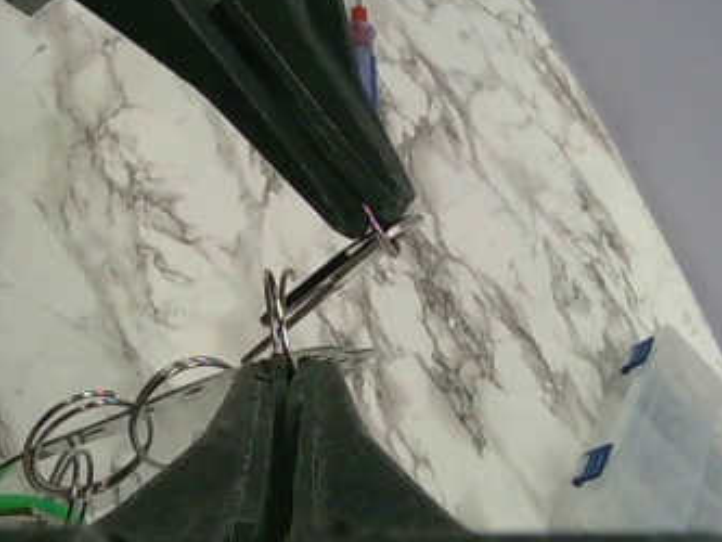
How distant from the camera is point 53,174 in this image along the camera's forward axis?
0.444m

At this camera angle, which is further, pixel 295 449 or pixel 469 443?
pixel 469 443

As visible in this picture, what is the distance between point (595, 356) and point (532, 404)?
0.304ft

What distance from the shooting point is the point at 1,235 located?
1.346ft

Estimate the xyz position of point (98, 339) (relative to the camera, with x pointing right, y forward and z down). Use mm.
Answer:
(-129, 412, 33)

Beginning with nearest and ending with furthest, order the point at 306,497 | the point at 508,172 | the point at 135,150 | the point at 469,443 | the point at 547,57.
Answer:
1. the point at 306,497
2. the point at 135,150
3. the point at 469,443
4. the point at 508,172
5. the point at 547,57

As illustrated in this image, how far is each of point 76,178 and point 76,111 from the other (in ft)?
0.152

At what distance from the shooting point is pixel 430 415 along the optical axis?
51.2cm

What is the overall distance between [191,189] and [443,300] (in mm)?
184

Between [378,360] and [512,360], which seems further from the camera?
[512,360]

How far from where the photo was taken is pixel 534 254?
65.3 cm

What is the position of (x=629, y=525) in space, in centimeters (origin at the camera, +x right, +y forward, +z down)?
(15.8, 50.3, 15.0)

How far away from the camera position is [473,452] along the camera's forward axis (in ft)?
1.697

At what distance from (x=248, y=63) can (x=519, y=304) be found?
486mm

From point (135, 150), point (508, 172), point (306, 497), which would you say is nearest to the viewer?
point (306, 497)

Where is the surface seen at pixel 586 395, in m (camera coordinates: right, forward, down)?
(0.159, 0.605, 0.088)

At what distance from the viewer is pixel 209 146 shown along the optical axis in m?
0.516

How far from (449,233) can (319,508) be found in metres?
0.533

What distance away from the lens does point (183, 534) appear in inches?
2.91

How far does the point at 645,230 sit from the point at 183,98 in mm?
444

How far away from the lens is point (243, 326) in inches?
18.35

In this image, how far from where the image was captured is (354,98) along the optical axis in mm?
156

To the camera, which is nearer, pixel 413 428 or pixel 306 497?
pixel 306 497
